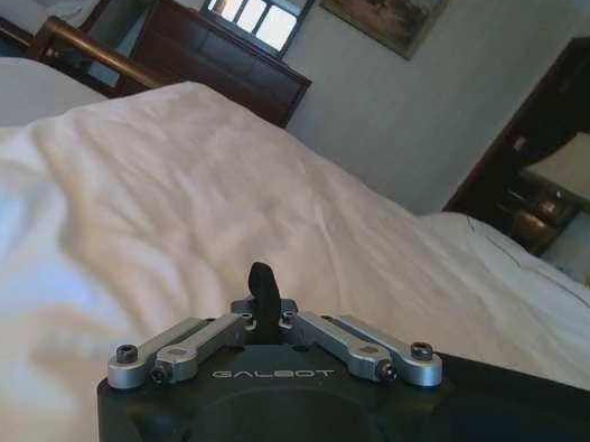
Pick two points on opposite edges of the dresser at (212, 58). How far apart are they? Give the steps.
Actual size ≈ 113.7 cm
Edges: (143, 24), (298, 102)
Size in the image = √((298 - 143)² + (102 - 24)²) = 174 px
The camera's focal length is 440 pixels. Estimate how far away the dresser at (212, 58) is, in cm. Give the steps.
Distance from the camera = focal length · actual size / size in the image = 440 · 113.7 / 174 = 287.5 cm
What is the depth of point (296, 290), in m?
0.427
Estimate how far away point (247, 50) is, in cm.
289.5
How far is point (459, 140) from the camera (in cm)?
349.1
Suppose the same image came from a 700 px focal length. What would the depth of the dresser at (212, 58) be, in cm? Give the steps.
Distance from the camera = focal length · actual size / size in the image = 700 · 113.7 / 174 = 457.4 cm
